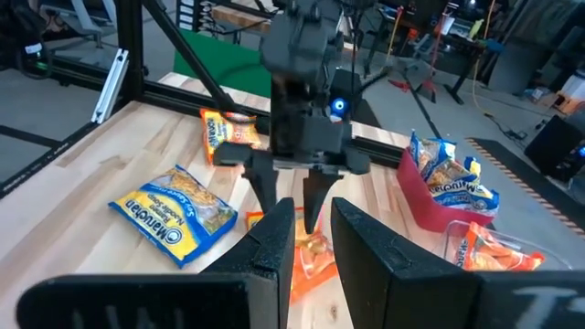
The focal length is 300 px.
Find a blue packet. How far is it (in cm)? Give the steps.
Position in the image: (177, 214)
Opposite edges: (149, 239), (199, 183)
Apparent size = √((199 − 149)² + (239 − 183)²) = 75 px
Real size ≈ 10.2 cm
Depth = focal length × real size ÷ apparent size = 300 × 10.2 ÷ 75 = 40.8 cm
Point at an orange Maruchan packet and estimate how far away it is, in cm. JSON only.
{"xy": [482, 254], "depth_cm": 39.3}
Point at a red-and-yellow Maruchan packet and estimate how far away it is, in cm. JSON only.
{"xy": [222, 131], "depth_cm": 57.2}
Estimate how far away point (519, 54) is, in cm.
446.5
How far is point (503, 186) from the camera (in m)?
2.508
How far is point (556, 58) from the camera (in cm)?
442.3
